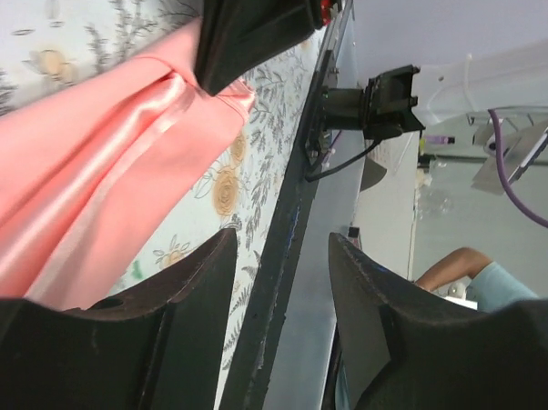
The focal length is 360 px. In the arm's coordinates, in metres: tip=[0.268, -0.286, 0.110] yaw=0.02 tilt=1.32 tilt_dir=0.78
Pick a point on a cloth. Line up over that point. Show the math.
Cloth: pixel (102, 155)
Spot straight below the gripper: (132, 223)
Offset right in the image ≈ -0.013 m
Offset up in the image ≈ 0.033 m
Image right, in the arm's axes = (cos(yaw), sin(yaw)) = (cos(0.02), sin(0.02)) = (1.000, 0.020)
Image up, in the arm's axes = (-sin(yaw), cos(yaw)) = (-0.020, 1.000)
Move = offset right × image right + offset up × image up = -0.013 × (1.000, 0.020) + 0.033 × (-0.020, 1.000) = (-0.014, 0.033) m
Target = tip + move = (0.268, -0.286) + (-0.014, 0.033) = (0.254, -0.253) m
Distance to move = √((-0.014)² + 0.033²) = 0.036 m
Lined up to begin with (within 0.02 m)? 0.036 ≥ 0.02, so no
